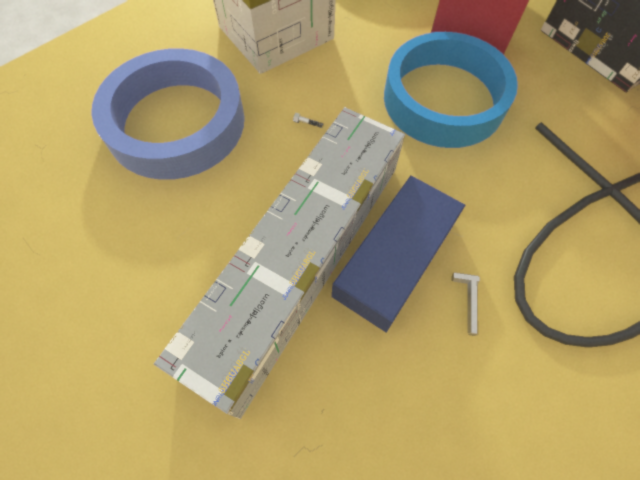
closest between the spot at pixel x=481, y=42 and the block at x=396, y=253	the block at x=396, y=253
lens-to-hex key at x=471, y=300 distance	25.5 centimetres
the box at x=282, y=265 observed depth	22.6 centimetres
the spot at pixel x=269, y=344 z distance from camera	20.8 centimetres
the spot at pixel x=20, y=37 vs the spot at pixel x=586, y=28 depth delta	121.6 centimetres
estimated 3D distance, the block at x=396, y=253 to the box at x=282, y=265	6.7 centimetres
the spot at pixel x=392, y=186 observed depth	29.7 centimetres
